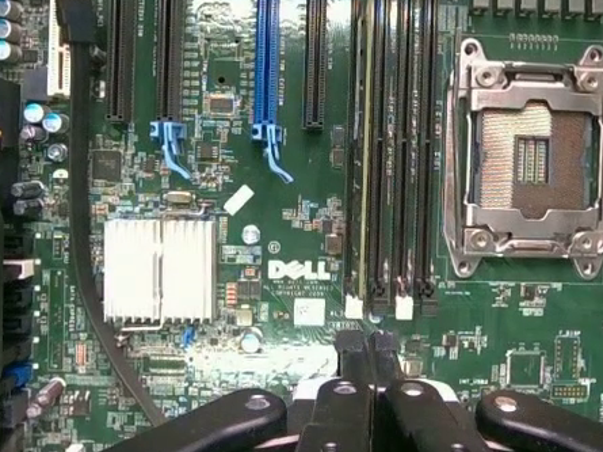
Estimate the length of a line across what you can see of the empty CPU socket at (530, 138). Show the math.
Physical size: about 8.3 cm
Endpoints: (529, 256), (531, 63)
Apparent size = sqrt((531 - 529)^2 + (256 - 63)^2) = 193 px
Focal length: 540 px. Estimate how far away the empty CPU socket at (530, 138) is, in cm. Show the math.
Depth = focal length * physical size / apparent size = 540 * 8.3 / 193 = 23.2 cm
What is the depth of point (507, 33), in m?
0.23
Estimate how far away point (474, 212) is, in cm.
22.8
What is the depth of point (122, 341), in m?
0.22
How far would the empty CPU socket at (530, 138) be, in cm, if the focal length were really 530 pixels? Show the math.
Depth = focal length * physical size / apparent size = 530 * 8.3 / 193 = 22.8 cm
